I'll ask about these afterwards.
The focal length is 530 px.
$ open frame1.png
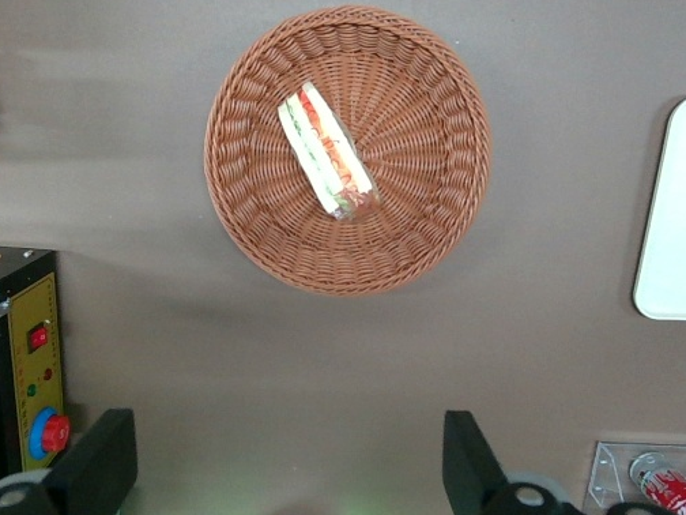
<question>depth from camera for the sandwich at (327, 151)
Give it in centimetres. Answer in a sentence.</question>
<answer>From where the picture was taken, the sandwich at (327, 151) is about 49.6 centimetres away.</answer>
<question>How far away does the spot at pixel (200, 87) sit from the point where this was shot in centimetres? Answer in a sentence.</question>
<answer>The spot at pixel (200, 87) appears at a camera distance of 56.8 centimetres.</answer>
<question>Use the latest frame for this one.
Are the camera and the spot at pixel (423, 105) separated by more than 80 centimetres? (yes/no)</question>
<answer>no</answer>
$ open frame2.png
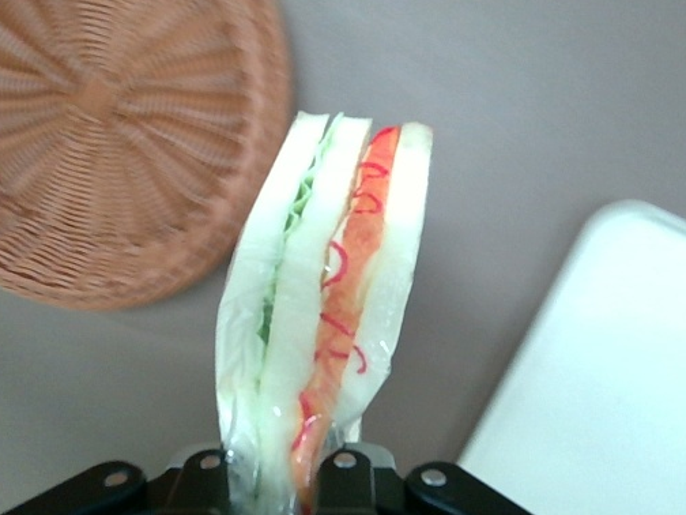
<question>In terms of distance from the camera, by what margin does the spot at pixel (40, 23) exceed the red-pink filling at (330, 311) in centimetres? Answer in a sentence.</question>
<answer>Along the optical axis, the spot at pixel (40, 23) is offset behind the red-pink filling at (330, 311) by 24.3 centimetres.</answer>
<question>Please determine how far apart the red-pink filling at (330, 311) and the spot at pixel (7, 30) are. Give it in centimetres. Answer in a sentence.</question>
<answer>Taking depth into account, the red-pink filling at (330, 311) and the spot at pixel (7, 30) are 38.8 centimetres apart.</answer>
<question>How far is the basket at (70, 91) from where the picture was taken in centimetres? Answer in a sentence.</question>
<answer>Judging by eye, the basket at (70, 91) is 38.2 centimetres from the camera.</answer>
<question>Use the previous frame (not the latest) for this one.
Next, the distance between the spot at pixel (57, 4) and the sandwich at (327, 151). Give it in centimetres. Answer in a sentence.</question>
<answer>The straight-line distance between the spot at pixel (57, 4) and the sandwich at (327, 151) is 33.1 centimetres.</answer>
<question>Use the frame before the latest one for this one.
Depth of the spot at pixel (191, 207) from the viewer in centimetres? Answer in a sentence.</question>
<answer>The distance between the camera and the spot at pixel (191, 207) comes out to 60.3 centimetres.</answer>
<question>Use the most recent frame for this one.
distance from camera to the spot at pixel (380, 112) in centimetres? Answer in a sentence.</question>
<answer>The z-distance from the camera to the spot at pixel (380, 112) is 37.6 centimetres.</answer>
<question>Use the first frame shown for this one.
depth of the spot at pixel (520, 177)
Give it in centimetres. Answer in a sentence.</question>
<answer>The spot at pixel (520, 177) has a depth from the camera of 60.7 centimetres.</answer>
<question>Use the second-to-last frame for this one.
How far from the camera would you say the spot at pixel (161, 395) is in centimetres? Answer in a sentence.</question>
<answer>The spot at pixel (161, 395) is at a depth of 66.7 centimetres.</answer>
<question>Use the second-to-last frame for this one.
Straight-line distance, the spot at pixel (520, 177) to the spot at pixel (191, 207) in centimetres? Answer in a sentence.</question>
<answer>The distance of the spot at pixel (520, 177) from the spot at pixel (191, 207) is about 38.0 centimetres.</answer>
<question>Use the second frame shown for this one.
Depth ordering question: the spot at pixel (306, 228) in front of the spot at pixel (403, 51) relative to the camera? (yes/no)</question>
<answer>yes</answer>
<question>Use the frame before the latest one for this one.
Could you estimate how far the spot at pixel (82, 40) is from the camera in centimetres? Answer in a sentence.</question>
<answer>The depth at the spot at pixel (82, 40) is 55.0 centimetres.</answer>
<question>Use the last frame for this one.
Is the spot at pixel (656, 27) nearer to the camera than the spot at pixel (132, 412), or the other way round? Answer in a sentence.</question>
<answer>Out of the spot at pixel (132, 412) and the spot at pixel (656, 27), closest to the camera is the spot at pixel (656, 27).</answer>
